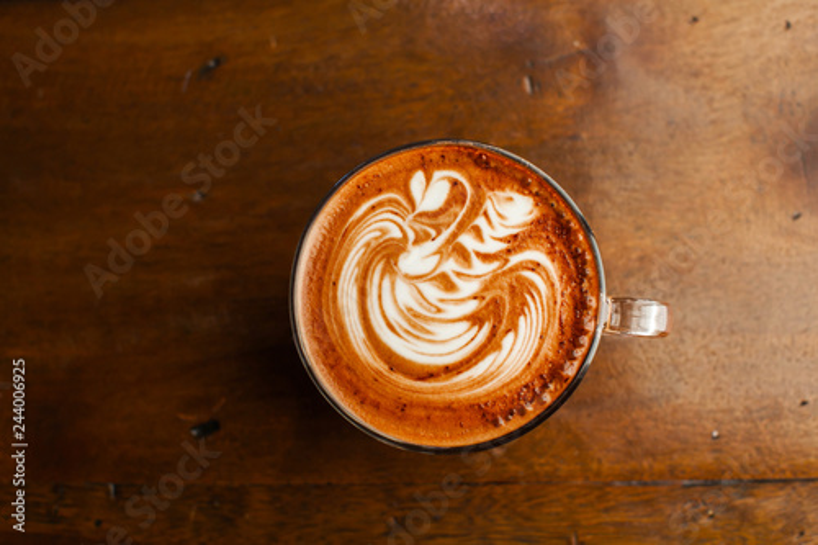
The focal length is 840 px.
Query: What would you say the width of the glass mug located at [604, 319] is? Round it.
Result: 0.10 m
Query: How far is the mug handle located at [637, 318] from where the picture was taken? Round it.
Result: 0.27 m
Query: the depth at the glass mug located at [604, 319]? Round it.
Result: 0.28 m
